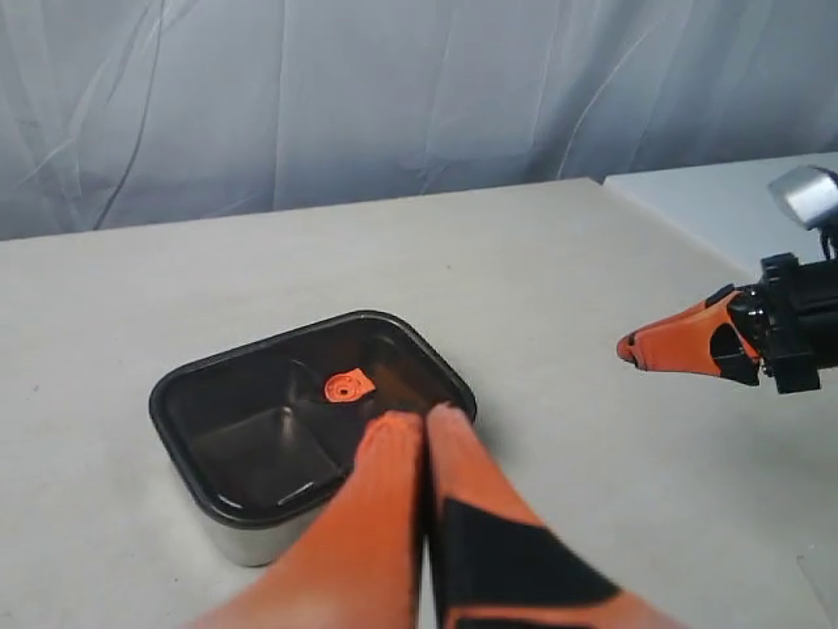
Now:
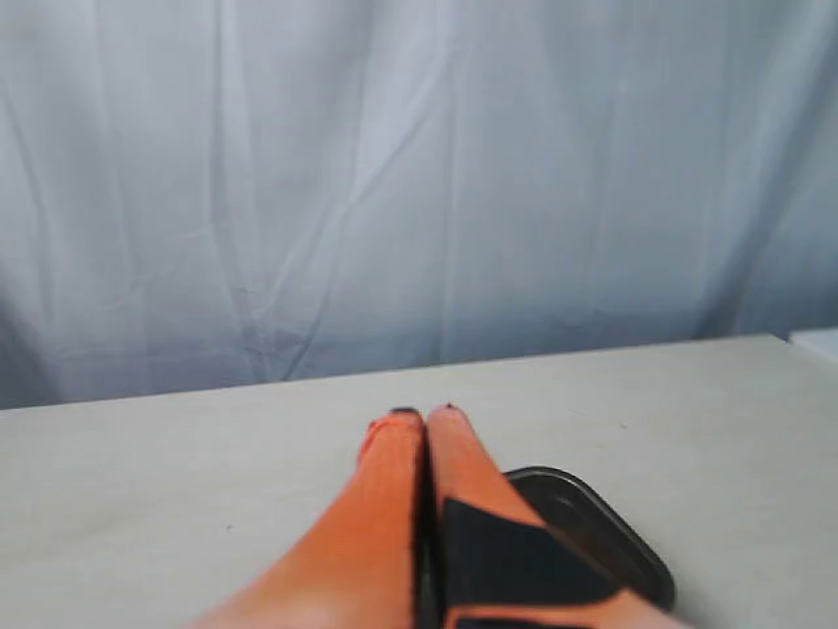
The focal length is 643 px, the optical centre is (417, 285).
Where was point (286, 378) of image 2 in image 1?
[97, 225]
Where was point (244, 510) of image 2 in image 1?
[53, 367]
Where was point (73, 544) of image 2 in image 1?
out of view
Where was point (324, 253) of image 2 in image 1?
[131, 83]
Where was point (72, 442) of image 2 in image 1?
out of view
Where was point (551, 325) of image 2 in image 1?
[390, 169]
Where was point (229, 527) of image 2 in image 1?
[38, 386]
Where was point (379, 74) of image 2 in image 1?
out of view
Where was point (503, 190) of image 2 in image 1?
[337, 19]
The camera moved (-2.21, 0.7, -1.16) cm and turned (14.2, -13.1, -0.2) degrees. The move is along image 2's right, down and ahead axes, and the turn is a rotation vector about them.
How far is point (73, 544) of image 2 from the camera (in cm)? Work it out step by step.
Match in image 1: out of view, so can't triangulate
Estimated depth ≈ 51.8 cm
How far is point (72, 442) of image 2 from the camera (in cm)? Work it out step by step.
Match in image 1: out of view, so can't triangulate
Estimated depth ≈ 64.0 cm
